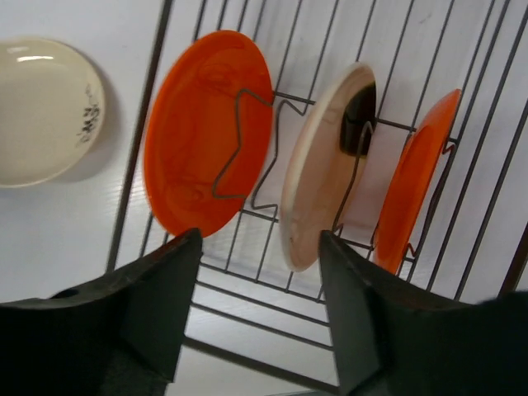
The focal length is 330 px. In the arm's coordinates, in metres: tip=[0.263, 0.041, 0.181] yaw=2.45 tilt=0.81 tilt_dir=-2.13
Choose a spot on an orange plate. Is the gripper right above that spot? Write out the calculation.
Orange plate: at (191, 142)
Going straight down, the gripper lands at: (289, 203)
Gap right in the picture ≈ -0.053 m
Gap up in the picture ≈ 0.050 m
Picture right, in the arm's axes = (cos(yaw), sin(yaw)) = (cos(2.45), sin(2.45)) = (-0.770, 0.638)
Picture up, in the arm's axes = (-sin(yaw), cos(yaw)) = (-0.638, -0.770)
Move = gap right × picture right + gap up × picture up = -0.053 × (-0.770, 0.638) + 0.050 × (-0.638, -0.770) = (0.009, -0.072) m
Goal = tip + move = (0.263, 0.041) + (0.009, -0.072) = (0.272, -0.031) m
Distance to move = √(0.009² + (-0.072)²) = 0.073 m
Lined up (within 0.02 m)? 0.073 ≥ 0.02, so no
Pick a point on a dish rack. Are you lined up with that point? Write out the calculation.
Dish rack: at (492, 62)
Going straight down, the gripper lands at: (289, 203)
Gap right in the picture ≈ 0.176 m
Gap up in the picture ≈ 0.126 m
Picture right, in the arm's axes = (cos(yaw), sin(yaw)) = (cos(2.45), sin(2.45)) = (-0.770, 0.638)
Picture up, in the arm's axes = (-sin(yaw), cos(yaw)) = (-0.638, -0.770)
Move = gap right × picture right + gap up × picture up = 0.176 × (-0.770, 0.638) + 0.126 × (-0.638, -0.770) = (-0.216, 0.015) m
Goal = tip + move = (0.263, 0.041) + (-0.216, 0.015) = (0.047, 0.056) m
Distance to move = √((-0.216)² + 0.015²) = 0.217 m
Lined up (within 0.02 m)? 0.217 ≥ 0.02, so no
